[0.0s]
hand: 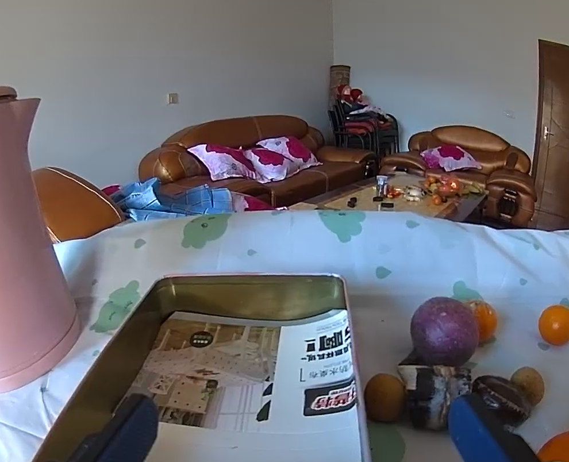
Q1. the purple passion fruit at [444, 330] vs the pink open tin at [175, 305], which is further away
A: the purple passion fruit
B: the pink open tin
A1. B

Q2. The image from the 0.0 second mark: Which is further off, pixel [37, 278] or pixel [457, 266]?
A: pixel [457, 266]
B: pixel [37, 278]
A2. A

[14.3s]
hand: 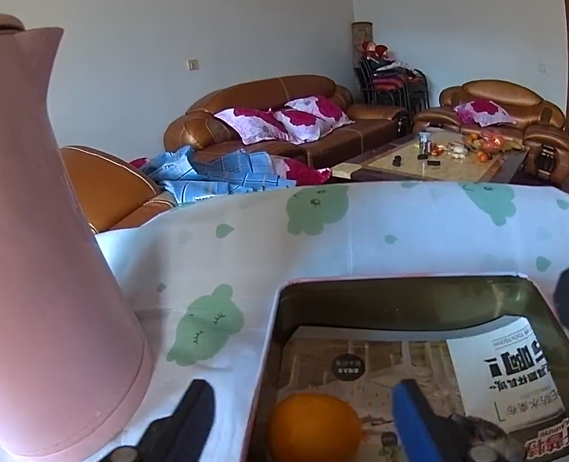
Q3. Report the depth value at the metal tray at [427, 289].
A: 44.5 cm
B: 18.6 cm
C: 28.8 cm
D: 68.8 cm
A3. B

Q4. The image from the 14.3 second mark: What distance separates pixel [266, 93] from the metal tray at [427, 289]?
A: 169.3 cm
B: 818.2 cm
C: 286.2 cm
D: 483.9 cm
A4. C

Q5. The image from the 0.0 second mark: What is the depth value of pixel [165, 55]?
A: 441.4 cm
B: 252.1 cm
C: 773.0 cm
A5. B

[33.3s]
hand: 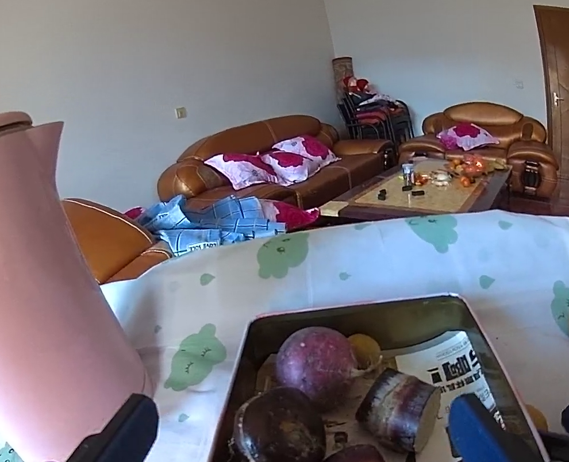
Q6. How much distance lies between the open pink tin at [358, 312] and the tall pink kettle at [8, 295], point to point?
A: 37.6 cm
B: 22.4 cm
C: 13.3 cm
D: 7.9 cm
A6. B

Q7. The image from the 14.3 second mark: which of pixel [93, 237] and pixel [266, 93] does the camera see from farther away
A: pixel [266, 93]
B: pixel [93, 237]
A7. A

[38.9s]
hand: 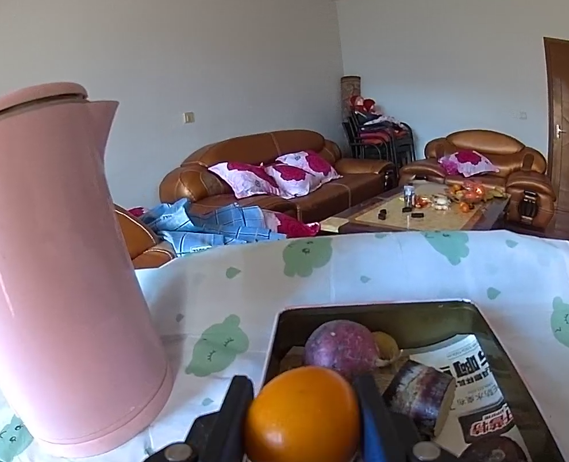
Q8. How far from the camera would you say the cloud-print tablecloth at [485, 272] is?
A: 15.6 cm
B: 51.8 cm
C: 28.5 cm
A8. C

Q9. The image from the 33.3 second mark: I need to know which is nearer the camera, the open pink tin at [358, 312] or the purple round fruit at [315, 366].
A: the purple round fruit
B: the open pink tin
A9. A

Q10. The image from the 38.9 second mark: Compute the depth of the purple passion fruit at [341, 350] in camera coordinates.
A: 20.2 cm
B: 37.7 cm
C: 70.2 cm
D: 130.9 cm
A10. A

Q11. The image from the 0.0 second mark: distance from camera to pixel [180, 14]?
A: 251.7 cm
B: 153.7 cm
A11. A

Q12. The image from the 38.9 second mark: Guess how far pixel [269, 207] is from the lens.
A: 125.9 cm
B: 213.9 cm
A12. B

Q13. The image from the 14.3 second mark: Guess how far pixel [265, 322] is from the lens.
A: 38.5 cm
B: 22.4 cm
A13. B

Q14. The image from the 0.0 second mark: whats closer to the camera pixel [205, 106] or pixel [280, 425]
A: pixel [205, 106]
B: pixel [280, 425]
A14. B

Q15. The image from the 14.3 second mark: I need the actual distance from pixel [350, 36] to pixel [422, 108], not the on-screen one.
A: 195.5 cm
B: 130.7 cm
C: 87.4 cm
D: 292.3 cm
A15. B

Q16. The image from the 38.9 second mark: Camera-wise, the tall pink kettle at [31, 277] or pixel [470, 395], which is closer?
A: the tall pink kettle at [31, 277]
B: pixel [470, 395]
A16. A

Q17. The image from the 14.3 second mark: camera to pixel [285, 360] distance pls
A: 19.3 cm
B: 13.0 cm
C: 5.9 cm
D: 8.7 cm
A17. A

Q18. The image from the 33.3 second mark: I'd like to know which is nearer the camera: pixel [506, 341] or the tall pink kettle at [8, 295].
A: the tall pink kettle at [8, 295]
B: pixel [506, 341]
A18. A

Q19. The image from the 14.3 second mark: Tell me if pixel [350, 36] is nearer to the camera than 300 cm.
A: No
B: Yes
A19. A

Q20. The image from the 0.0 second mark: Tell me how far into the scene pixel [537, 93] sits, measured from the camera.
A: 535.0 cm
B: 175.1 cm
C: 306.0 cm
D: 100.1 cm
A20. C

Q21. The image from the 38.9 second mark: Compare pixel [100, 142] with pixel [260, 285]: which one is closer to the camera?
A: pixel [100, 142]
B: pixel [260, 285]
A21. A

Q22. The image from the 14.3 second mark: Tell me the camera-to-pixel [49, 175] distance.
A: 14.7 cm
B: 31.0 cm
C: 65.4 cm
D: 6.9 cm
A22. A

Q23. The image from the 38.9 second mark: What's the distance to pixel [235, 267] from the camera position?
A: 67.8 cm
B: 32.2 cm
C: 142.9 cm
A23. B

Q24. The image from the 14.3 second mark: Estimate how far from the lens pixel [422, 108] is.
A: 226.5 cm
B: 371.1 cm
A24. B

